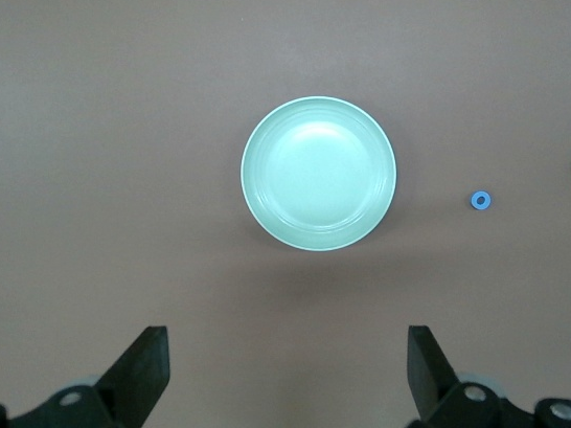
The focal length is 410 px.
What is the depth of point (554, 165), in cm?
52.9
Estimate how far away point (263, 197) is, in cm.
53.1
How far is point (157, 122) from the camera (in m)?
0.54
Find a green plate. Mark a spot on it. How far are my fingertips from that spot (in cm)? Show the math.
Where the fingertips would meet: at (289, 334), depth ≈ 16.4 cm
Green plate: at (317, 160), depth ≈ 53.3 cm
Ahead = object depth − fingertip depth = 53.3 − 16.4 = 36.9 cm
Right of the fingertips ≈ 1.4 cm
Down from the fingertips ≈ -8.9 cm
Straight-line distance = √(ahead² + right² + down²) = √(36.9² + 1.4² + (-8.9)²) = 38.0 cm
